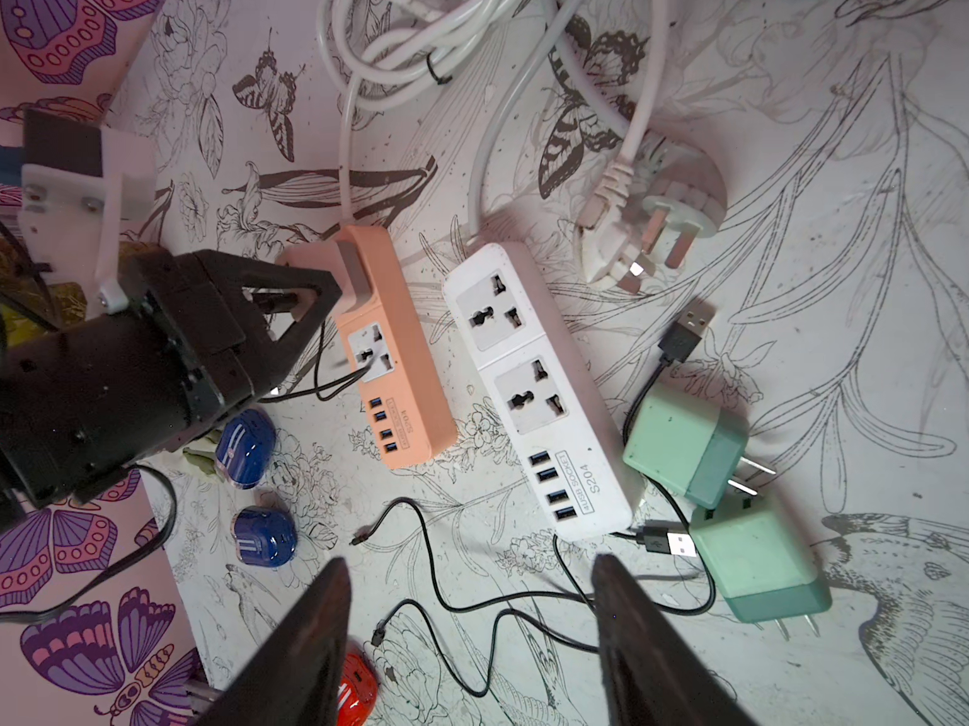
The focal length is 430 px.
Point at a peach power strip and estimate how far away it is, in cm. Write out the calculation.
Pixel: (407, 412)
Edge pixels: (349, 356), (422, 330)
Apparent size = √((422 - 349)² + (356 - 330)²) = 77 px
Physical size ≈ 5.5 cm
Distance from the camera = focal length · physical size / apparent size = 430 · 5.5 / 77 = 30.7 cm
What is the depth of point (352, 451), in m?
0.371
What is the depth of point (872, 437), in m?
0.186
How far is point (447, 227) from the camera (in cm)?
28.1
